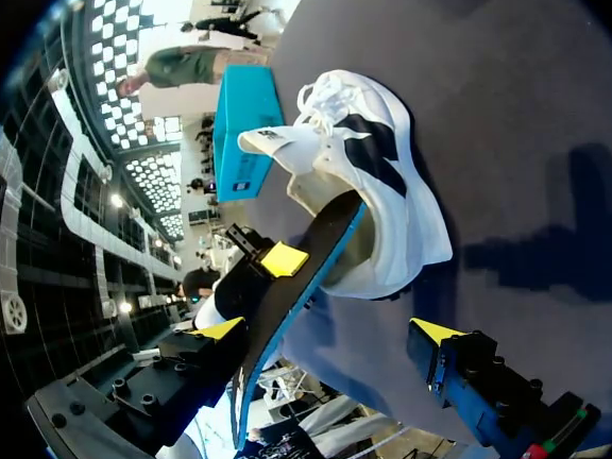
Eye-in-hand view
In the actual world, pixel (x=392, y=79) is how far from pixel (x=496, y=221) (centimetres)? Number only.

19.9

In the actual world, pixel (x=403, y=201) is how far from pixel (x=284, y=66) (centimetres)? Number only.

51.8

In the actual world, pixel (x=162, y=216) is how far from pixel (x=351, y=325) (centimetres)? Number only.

795.2

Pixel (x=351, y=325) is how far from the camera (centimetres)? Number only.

36.7

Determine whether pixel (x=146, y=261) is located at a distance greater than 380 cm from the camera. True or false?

True

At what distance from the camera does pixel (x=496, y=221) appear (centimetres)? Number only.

13.9

